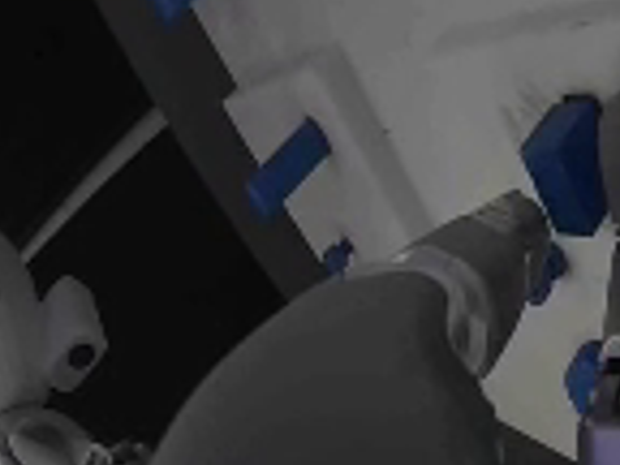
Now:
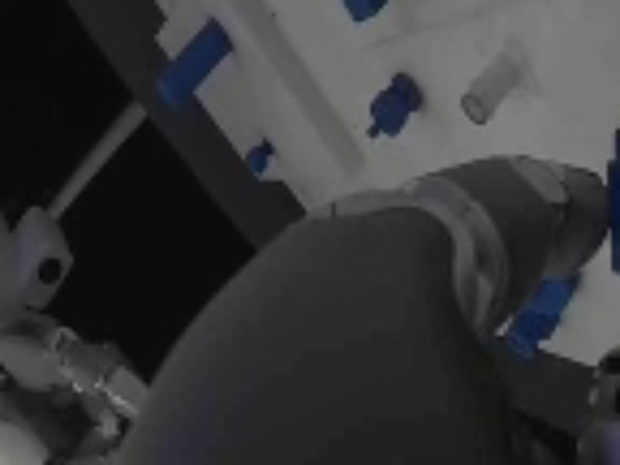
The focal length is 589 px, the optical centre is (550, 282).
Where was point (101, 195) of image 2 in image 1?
[109, 207]
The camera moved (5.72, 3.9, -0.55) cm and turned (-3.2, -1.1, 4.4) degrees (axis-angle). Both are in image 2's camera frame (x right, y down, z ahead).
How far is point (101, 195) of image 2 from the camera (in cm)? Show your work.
Same point in image 1: (109, 207)
Lens distortion: too large to triangulate
Estimated depth ≈ 114.4 cm
